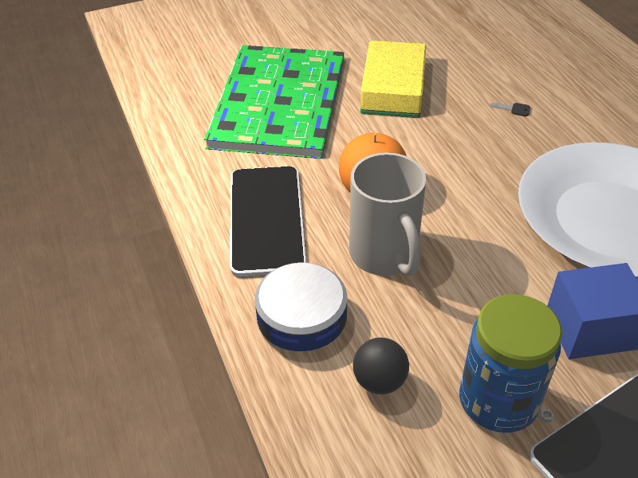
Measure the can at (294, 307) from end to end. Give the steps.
True span ~ 8.2 cm
Edge pixels: (255, 307), (346, 307)
Apparent span = 346 - 255 = 91 px
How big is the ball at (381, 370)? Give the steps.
True span ~ 4.6 cm
Edge pixels: (381, 338), (381, 393)
Apparent span = 393 - 338 = 55 px
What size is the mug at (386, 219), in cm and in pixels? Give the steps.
True span ~ 12.0 cm
Edge pixels: (386, 275), (388, 153)
Apparent span = sqrt((388 - 386)**2 + (275 - 153)**2) = 122 px
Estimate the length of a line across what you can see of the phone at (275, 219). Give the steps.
True span ~ 7.4 cm
Edge pixels: (231, 223), (302, 218)
Apparent span = sqrt((302 - 231)**2 + (223 - 218)**2) = 71 px
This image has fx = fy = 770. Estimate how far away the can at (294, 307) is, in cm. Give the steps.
Distance from the camera = focal length * true span / apparent span = 770 * 8.2 / 91 = 69.4 cm
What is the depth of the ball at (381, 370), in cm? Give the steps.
Distance from the camera = focal length * true span / apparent span = 770 * 4.6 / 55 = 64.4 cm
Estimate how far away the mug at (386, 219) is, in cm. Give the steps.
Distance from the camera = focal length * true span / apparent span = 770 * 12.0 / 122 = 75.7 cm
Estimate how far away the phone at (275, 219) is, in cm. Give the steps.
Distance from the camera = focal length * true span / apparent span = 770 * 7.4 / 71 = 80.3 cm
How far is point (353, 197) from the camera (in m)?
0.713
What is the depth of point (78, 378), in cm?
159.6
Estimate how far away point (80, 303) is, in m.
1.735
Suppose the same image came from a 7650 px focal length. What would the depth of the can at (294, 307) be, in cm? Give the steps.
Distance from the camera = focal length * true span / apparent span = 7650 * 8.2 / 91 = 689.3 cm
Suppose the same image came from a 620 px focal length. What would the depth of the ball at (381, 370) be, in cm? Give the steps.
Distance from the camera = focal length * true span / apparent span = 620 * 4.6 / 55 = 51.9 cm
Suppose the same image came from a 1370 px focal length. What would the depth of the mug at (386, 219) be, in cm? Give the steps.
Distance from the camera = focal length * true span / apparent span = 1370 * 12.0 / 122 = 134.8 cm
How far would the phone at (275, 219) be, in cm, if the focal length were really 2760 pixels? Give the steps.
Distance from the camera = focal length * true span / apparent span = 2760 * 7.4 / 71 = 287.7 cm
